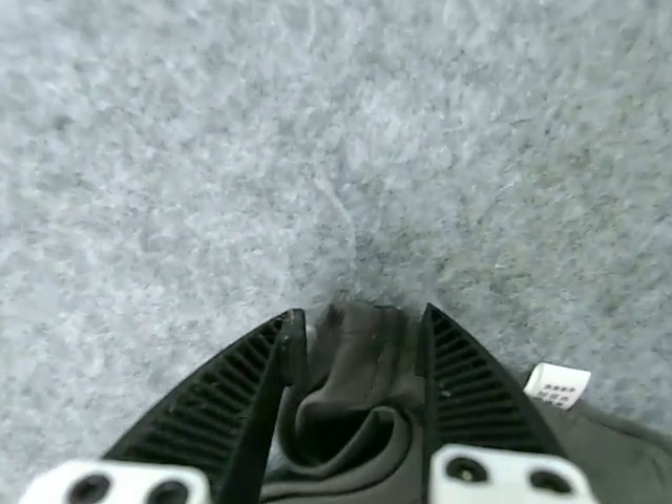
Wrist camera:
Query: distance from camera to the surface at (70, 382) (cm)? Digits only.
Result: 13.4
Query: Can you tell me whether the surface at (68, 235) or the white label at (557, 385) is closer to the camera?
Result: surface at (68, 235)
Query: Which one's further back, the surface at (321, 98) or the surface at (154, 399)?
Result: surface at (154, 399)
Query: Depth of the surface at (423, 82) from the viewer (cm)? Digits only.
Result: 11.2
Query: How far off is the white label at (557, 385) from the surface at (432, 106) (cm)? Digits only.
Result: 9.0
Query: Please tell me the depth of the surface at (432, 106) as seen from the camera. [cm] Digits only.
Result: 11.4
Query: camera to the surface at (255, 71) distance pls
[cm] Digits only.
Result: 10.9
